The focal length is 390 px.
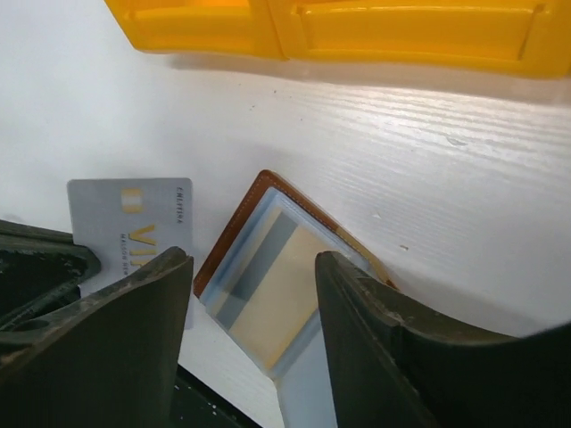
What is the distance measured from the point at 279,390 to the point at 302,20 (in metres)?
0.208

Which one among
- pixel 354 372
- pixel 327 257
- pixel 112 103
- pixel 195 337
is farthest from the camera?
pixel 112 103

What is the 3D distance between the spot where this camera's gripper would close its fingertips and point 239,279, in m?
0.097

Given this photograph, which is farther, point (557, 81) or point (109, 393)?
point (557, 81)

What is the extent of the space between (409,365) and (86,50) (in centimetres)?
36.8

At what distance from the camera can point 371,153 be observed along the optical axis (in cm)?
20.9

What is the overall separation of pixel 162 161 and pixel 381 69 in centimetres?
16.7

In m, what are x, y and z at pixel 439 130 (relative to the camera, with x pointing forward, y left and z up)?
(0.193, -0.075, 0.041)

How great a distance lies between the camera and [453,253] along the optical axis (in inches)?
7.55

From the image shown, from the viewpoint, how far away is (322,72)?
0.726 ft

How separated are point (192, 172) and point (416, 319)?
217mm

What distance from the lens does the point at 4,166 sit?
40.6cm

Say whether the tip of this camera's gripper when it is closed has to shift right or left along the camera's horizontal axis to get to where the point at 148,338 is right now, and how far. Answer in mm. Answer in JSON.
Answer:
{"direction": "left", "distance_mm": 21}

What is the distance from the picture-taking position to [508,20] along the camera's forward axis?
13.6cm

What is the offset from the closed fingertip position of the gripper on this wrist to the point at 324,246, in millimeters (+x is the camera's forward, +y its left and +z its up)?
(65, -34, 0)

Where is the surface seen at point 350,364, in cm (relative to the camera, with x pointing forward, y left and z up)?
(10.1, -1.7, -3.9)

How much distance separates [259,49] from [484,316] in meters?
0.174

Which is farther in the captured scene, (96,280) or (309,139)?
(309,139)

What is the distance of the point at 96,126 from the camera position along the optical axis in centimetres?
32.2

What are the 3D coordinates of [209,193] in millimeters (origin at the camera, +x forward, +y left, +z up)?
(263, 53, 14)

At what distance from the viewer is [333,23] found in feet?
0.569

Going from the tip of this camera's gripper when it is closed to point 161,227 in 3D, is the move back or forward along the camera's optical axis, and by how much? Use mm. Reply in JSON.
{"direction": "forward", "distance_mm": 31}

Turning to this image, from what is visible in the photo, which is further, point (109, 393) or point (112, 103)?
point (112, 103)

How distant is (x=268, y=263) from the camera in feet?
0.759

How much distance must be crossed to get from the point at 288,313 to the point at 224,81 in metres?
0.155

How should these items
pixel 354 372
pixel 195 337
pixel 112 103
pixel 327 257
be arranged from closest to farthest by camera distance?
pixel 354 372 → pixel 327 257 → pixel 195 337 → pixel 112 103

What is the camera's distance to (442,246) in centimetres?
19.4
